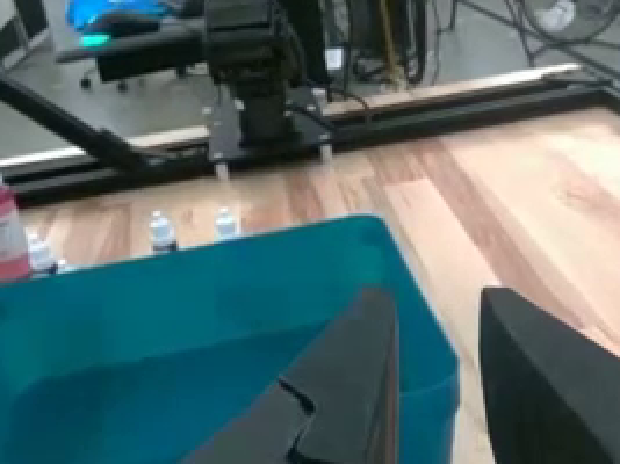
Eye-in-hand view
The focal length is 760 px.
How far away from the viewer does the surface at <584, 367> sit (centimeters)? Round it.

Roughly 8 centimeters

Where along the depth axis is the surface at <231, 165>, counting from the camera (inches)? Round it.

Roughly 30 inches

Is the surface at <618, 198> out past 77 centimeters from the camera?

No

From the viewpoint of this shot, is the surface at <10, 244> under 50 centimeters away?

No

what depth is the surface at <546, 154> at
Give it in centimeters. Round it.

Roughly 70 centimeters

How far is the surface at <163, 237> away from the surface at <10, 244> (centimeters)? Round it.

Roughly 12 centimeters

